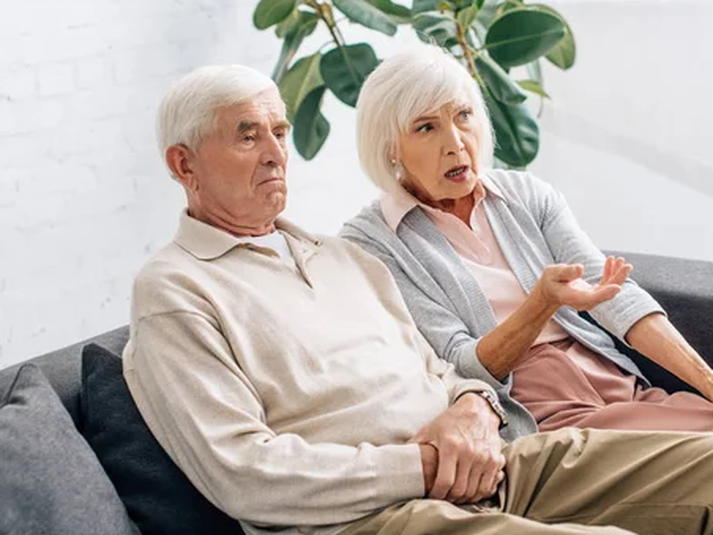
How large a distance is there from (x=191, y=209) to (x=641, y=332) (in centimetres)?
87

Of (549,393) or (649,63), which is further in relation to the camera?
(649,63)

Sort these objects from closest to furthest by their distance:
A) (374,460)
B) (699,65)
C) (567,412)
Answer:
(374,460) < (567,412) < (699,65)

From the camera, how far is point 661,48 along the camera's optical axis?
453 centimetres

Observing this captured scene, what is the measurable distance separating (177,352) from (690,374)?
37.4 inches

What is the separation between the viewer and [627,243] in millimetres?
4827

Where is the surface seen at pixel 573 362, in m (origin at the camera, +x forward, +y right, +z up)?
(2.35, 0.41, -0.18)

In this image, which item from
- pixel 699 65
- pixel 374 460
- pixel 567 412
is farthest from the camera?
pixel 699 65

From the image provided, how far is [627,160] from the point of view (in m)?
4.73

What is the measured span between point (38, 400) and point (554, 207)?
3.81 feet

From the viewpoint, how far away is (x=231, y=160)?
207cm

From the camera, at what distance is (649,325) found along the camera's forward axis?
2339 millimetres

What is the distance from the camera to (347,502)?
1.84 metres

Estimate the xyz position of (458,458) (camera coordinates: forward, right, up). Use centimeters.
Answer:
(192, 16, -29)

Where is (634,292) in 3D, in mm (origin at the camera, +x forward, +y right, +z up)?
(2391, 535, -49)

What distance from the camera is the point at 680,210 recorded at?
15.2 feet

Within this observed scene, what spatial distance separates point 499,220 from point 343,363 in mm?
609

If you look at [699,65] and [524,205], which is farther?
[699,65]

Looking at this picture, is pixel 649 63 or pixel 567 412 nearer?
pixel 567 412

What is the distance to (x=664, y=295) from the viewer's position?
257 cm

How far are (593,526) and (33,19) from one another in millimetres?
1869

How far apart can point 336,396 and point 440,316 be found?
38cm

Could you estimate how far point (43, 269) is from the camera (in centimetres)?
311
